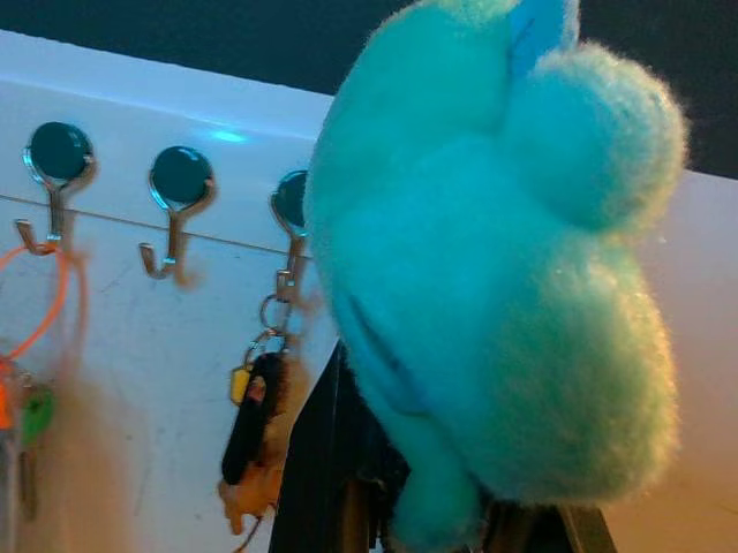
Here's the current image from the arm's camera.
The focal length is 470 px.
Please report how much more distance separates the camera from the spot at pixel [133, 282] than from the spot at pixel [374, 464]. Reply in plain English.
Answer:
The spot at pixel [133, 282] is farther by 95 mm.
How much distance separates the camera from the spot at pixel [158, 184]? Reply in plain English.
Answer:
Maybe 158 mm.
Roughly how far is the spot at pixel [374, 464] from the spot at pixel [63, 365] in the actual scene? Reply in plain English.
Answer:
They're about 148 mm apart.
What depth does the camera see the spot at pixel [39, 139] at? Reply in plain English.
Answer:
Approximately 158 mm.
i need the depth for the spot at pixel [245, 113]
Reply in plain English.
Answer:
It's 158 mm away.
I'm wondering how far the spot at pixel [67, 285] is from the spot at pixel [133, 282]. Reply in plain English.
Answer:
roughly 24 mm
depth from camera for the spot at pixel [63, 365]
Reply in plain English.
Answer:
It's about 166 mm away.
